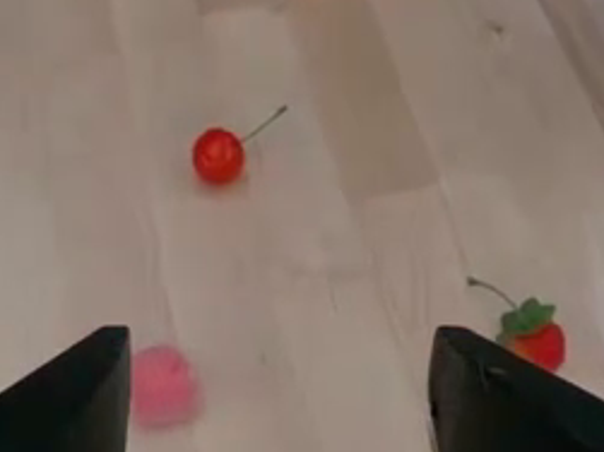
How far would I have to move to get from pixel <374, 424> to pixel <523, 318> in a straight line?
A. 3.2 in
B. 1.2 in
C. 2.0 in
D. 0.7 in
A
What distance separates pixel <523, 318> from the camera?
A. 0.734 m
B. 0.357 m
B
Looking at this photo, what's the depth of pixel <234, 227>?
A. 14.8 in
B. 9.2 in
A
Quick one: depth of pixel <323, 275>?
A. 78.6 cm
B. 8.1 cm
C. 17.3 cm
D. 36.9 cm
D
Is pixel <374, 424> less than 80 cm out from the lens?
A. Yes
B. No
A
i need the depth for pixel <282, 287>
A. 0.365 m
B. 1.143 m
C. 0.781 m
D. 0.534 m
A
